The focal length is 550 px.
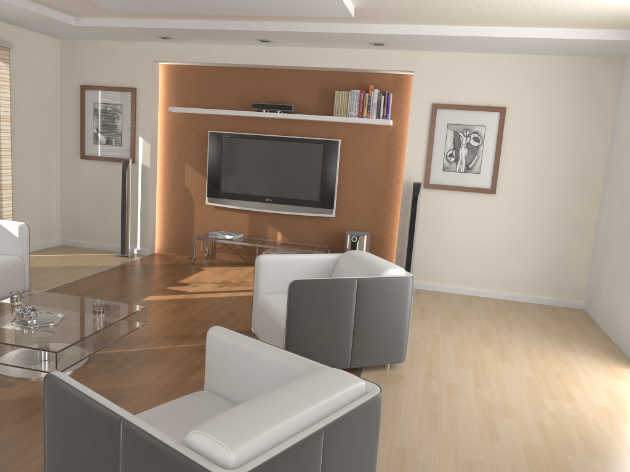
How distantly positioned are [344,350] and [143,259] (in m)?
3.70

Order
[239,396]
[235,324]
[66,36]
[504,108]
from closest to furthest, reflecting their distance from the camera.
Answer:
[239,396] < [235,324] < [504,108] < [66,36]

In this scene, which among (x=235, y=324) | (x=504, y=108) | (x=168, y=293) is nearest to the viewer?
(x=235, y=324)

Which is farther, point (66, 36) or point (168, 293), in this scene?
point (66, 36)

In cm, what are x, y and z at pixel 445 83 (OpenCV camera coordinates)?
(134, -158, 564)

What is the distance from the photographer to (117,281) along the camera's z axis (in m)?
5.44

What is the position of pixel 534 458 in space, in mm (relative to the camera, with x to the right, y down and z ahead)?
(1104, 1117, 2740)

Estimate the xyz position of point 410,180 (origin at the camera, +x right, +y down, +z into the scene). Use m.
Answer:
(1.02, -0.59, 5.86)

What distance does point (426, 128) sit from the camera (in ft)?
18.8

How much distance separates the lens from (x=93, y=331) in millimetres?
3209

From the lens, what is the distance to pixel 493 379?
3.68 meters

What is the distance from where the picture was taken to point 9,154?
5.96 m

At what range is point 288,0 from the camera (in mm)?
4019

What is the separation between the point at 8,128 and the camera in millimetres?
5909

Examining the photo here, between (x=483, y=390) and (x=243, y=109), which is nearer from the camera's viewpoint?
(x=483, y=390)

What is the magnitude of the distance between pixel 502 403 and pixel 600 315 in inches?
91.7

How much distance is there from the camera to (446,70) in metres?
5.61

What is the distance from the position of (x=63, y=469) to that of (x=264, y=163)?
15.9 ft

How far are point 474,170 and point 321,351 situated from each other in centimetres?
310

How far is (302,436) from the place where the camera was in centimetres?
154

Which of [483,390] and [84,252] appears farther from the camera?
[84,252]

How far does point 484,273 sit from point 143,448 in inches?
192

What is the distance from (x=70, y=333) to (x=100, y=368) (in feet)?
1.25
